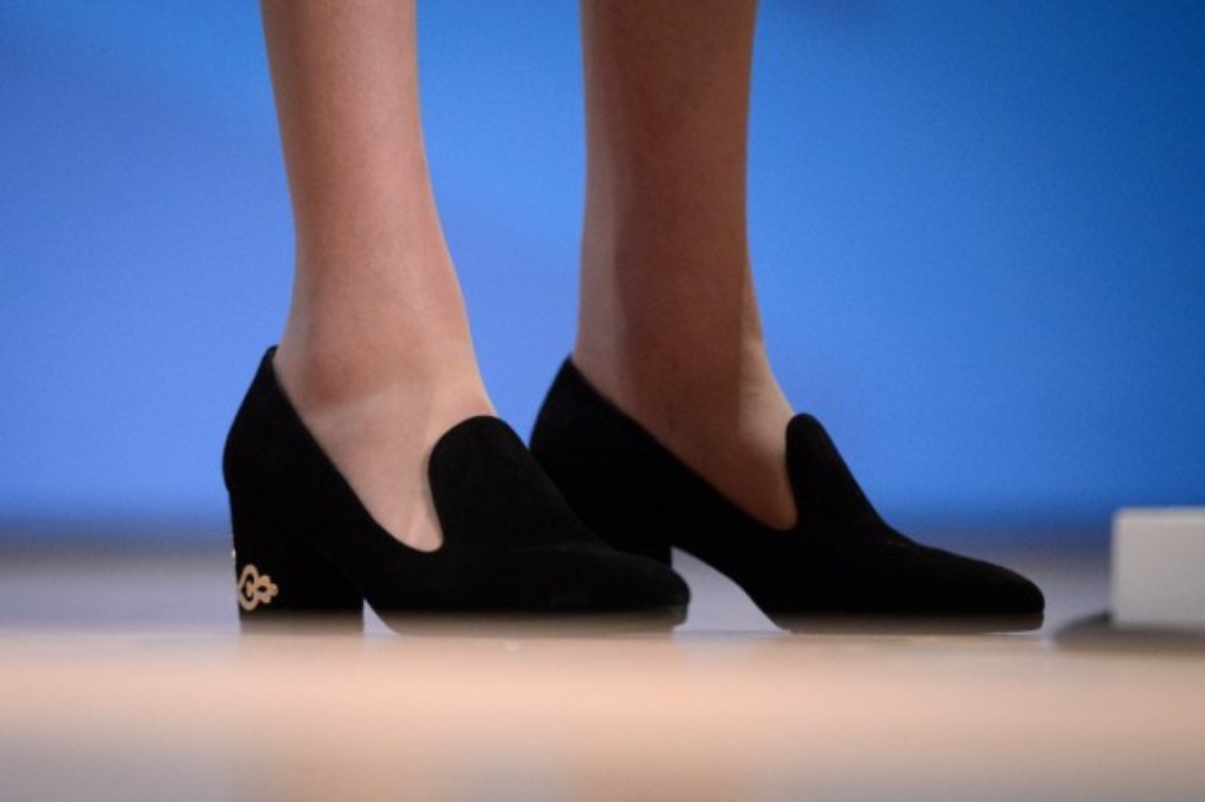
Please report the distance between the lens and the black suede shoe at pixel (x=757, y=552). Round it. Write numbers in words.

One hundred thirty-nine centimetres.

how far apart the shoe heel at pixel (x=287, y=578) and the black suede shoe at pixel (x=757, y=552)
Round it. Write numbers in words.

Twenty-three centimetres.

What's the depth of the shoe heel at pixel (x=287, y=578) in this frame? Round it. Write numbers in words.

One hundred thirty-four centimetres.

How much is the distance from the surface at (x=337, y=336) to the surface at (x=279, y=377)? Round it. Write numbers in words.

Four centimetres.

How far is the surface at (x=737, y=273) from where the picture was taken? Round it. Write numbers in words.

One hundred forty-seven centimetres.

How far away from the viewer does the surface at (x=279, y=377) sit? Round it. Write numbers in words.

One hundred thirty-six centimetres.

